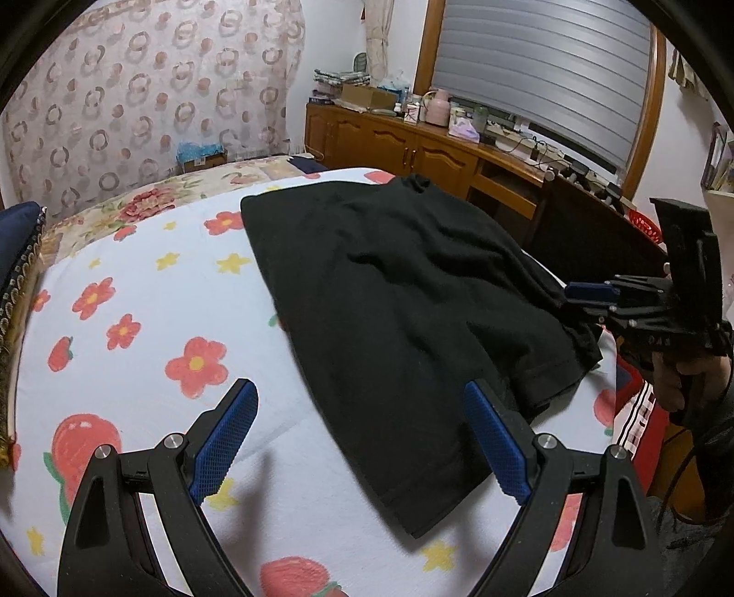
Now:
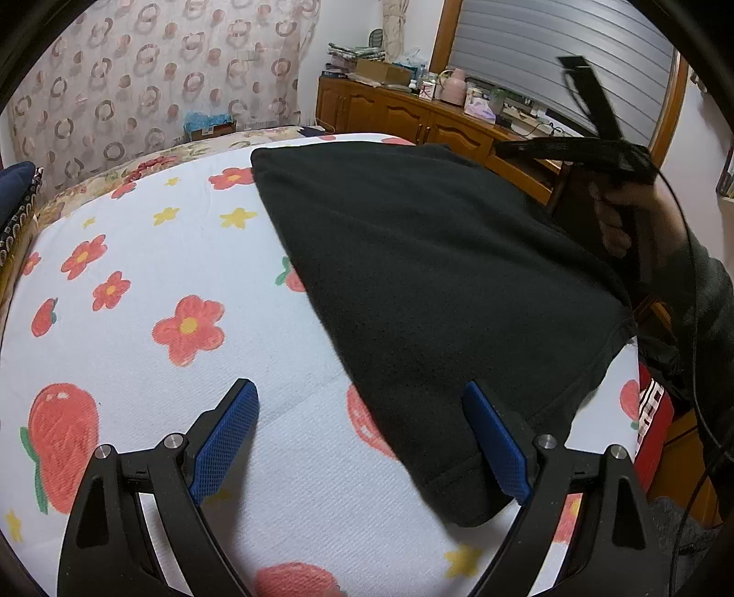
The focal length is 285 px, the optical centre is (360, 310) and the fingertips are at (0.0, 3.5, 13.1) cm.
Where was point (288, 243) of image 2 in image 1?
[277, 287]
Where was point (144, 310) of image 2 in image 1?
[155, 350]
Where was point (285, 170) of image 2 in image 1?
[271, 215]
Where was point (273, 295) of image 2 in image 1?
[268, 335]
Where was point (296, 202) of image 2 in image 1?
[283, 248]
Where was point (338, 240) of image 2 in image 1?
[323, 284]
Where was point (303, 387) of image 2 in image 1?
[295, 413]
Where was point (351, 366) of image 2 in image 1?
[336, 394]
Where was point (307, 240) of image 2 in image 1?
[293, 284]
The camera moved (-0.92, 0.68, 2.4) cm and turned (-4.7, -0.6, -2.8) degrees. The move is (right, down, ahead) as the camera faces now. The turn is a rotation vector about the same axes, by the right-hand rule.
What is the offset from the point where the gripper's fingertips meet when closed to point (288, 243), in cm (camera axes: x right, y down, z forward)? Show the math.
Same point in image 1: (277, 287)
Lens distortion: too large to triangulate
Depth ≈ 17.3 cm
Right of the camera ≈ -4.5 cm
Down from the camera ≈ -4.3 cm
Offset = (right, down, depth) - fingertips = (-4.5, -4.3, 17.3) - (0.0, 3.5, 13.1) = (-4.5, -7.8, 4.2) cm
Between the fingers? no
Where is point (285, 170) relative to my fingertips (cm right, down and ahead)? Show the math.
Same point in image 1: (271, 215)
Lens distortion: too large to triangulate
Depth ≈ 22.2 cm
Right of the camera ≈ -6.6 cm
Down from the camera ≈ -12.3 cm
Offset = (right, down, depth) - fingertips = (-6.6, -12.3, 22.2) - (0.0, 3.5, 13.1) = (-6.6, -15.8, 9.1) cm
Between the fingers? no
